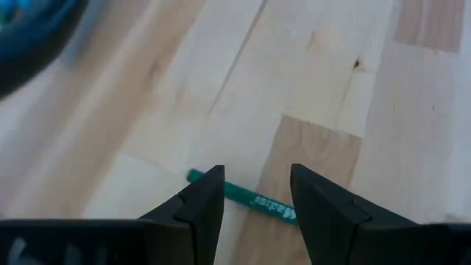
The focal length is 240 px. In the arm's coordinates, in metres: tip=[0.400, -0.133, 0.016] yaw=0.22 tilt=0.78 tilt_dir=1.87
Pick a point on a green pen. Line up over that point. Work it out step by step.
Green pen: pixel (243, 198)
Going straight down, the gripper lands at: (259, 187)
Offset right in the picture ≈ -0.009 m
Offset up in the picture ≈ -0.006 m
Picture right, in the arm's axes = (cos(yaw), sin(yaw)) = (cos(0.22), sin(0.22)) = (0.976, 0.218)
Picture up, in the arm's axes = (-sin(yaw), cos(yaw)) = (-0.218, 0.976)
Move = offset right · picture right + offset up · picture up = -0.009 · (0.976, 0.218) + (-0.006) · (-0.218, 0.976) = (-0.007, -0.008) m
Target = tip + move = (0.400, -0.133) + (-0.007, -0.008) = (0.393, -0.141) m
Length of the move = √((-0.007)² + (-0.008)²) = 0.011 m
Lined up already (within 0.02 m)? 0.011 < 0.02, so yes
